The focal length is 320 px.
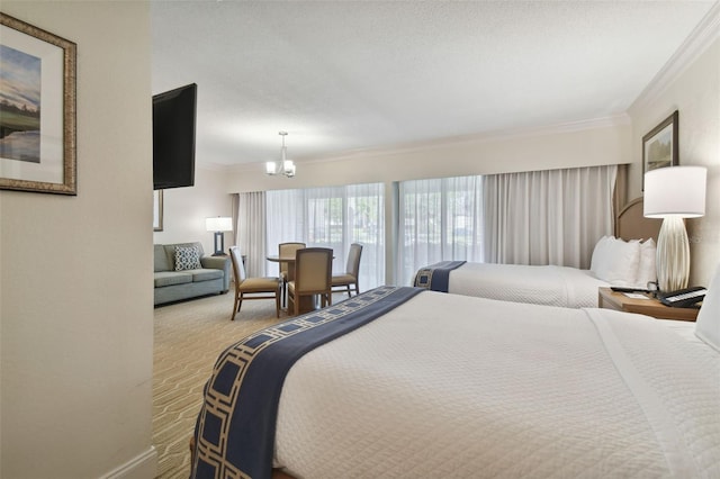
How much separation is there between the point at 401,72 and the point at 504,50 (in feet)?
2.64

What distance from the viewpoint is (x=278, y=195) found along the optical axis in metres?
6.61

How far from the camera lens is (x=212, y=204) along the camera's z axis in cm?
668

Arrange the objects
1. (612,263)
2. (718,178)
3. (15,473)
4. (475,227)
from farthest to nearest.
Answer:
(475,227) > (612,263) > (718,178) > (15,473)

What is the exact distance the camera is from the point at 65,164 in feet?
4.10

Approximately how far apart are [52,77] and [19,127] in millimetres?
242

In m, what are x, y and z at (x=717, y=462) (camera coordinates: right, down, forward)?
(0.79, 0.49, 0.70)

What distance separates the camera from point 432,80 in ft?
9.37

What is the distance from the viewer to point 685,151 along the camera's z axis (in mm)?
2447

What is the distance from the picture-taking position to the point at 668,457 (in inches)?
27.6

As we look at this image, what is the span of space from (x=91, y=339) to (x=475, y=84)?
10.9 feet

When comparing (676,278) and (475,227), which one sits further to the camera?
(475,227)

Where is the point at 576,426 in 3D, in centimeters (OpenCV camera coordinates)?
(55, 48, 81)

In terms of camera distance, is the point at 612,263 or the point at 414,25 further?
the point at 612,263

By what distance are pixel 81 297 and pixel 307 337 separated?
3.12ft

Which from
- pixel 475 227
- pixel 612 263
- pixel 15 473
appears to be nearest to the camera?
pixel 15 473

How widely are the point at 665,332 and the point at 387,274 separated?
4137 mm

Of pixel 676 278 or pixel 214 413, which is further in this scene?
pixel 676 278

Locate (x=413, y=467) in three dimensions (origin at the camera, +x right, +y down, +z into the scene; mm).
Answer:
(149, 633, 878)

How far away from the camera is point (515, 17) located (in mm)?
2002

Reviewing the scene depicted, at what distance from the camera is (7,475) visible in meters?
1.12

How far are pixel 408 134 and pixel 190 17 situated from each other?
122 inches

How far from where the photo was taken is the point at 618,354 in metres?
1.20
